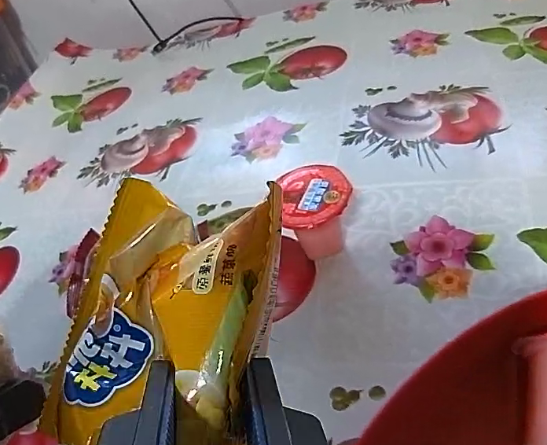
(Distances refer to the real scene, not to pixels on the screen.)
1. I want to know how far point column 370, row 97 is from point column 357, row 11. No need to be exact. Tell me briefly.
Roughly 18 cm in a straight line.
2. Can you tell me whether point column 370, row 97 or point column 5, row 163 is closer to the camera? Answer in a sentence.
It looks like point column 370, row 97 is nearer.
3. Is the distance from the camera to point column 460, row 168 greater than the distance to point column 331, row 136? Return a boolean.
false
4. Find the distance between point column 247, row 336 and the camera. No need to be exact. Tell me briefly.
Estimated at 11 cm.
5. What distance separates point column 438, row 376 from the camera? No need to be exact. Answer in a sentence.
It's 16 cm away.
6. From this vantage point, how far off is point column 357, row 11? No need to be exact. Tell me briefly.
Roughly 50 cm from the viewpoint.
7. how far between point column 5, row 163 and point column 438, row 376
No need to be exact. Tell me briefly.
~51 cm
